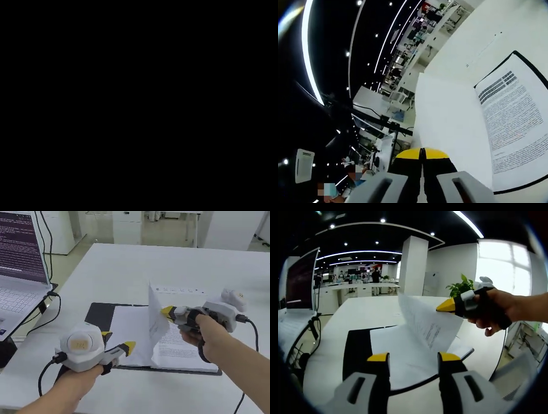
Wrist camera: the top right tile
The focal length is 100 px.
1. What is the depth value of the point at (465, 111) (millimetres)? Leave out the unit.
289
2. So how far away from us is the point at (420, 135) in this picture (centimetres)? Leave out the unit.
53.2
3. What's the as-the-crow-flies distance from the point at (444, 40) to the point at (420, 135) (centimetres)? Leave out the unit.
208.2
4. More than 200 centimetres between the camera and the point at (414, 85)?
Yep.
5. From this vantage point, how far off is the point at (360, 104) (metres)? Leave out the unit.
4.352
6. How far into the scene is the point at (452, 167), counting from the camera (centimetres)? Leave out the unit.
6.4
